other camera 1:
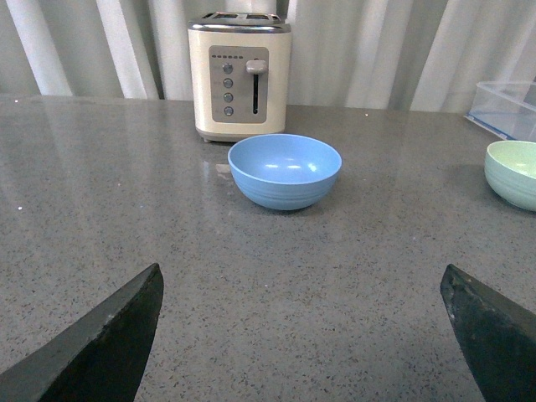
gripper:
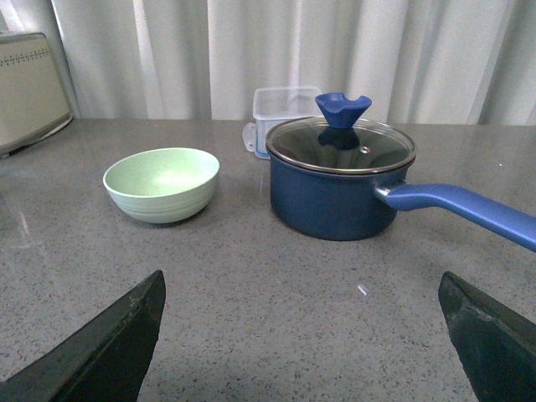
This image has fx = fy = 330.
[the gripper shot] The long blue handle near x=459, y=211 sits 8.5 inches from the gripper's fingertips.
